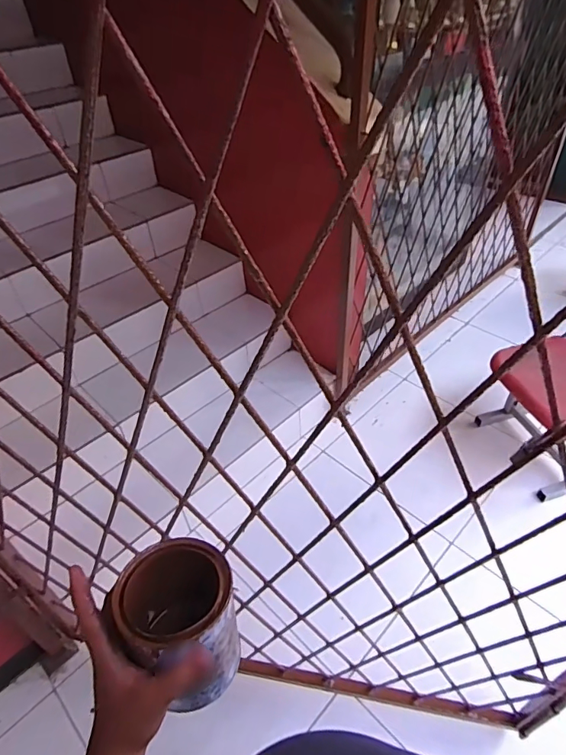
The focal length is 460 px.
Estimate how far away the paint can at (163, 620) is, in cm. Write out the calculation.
Opposite edges: (173, 538), (173, 712)
Physical span ≈ 16.6 cm
Span in pixels = 712 − 538 = 174 px
Distance = focal length × physical span ÷ span in pixels = 460 × 16.6 ÷ 174 = 43.9 cm
